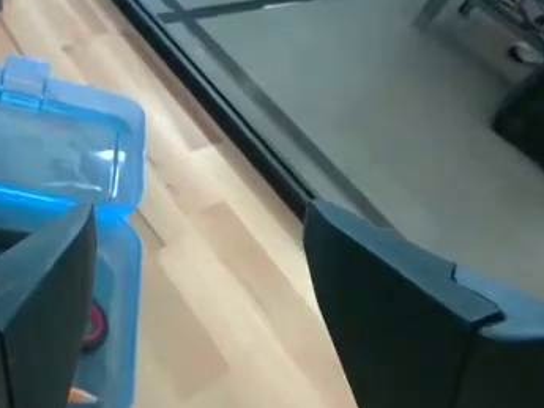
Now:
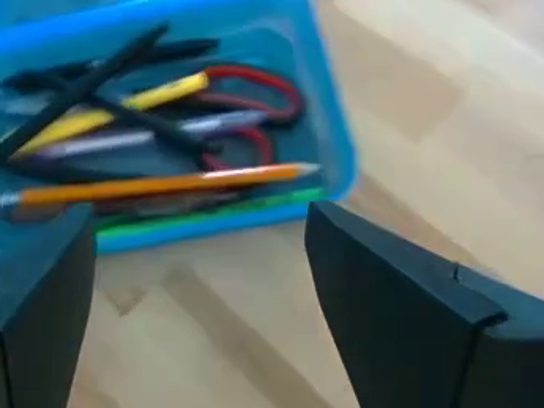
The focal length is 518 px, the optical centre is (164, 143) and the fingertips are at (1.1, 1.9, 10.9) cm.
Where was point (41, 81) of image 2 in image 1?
out of view
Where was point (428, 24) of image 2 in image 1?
[220, 304]
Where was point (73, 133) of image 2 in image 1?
out of view
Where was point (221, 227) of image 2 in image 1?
out of view
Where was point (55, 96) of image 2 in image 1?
out of view
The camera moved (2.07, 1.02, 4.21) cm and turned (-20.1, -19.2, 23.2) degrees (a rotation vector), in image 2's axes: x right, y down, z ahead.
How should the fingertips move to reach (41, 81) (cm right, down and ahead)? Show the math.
In image 1: out of view, so can't triangulate
Estimated depth: about 32.9 cm
Right of the camera = (x - centre x) * depth / focal length = (41 - 164) * 32.9 / 518 = -7.8 cm
Down from the camera = (y - centre y) * depth / focal length = (81 - 143) * 32.9 / 518 = -3.9 cm
From the fingertips = (right, down, depth) - fingertips = (-7.8, -3.9, 32.9) - (1.1, 1.9, 10.9) = (-8.9, -5.8, 22.0) cm
If I closed now, would that point be between the fingertips? no
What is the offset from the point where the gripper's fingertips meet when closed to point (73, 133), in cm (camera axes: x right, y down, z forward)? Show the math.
In image 1: out of view, so can't triangulate
Estimated depth: about 30.4 cm
Right of the camera = (x - centre x) * depth / focal length = (73 - 164) * 30.4 / 518 = -5.3 cm
Down from the camera = (y - centre y) * depth / focal length = (133 - 143) * 30.4 / 518 = -0.6 cm
From the fingertips = (right, down, depth) - fingertips = (-5.3, -0.6, 30.4) - (1.1, 1.9, 10.9) = (-6.4, -2.5, 19.5) cm
If I closed now, would that point be between the fingertips? no
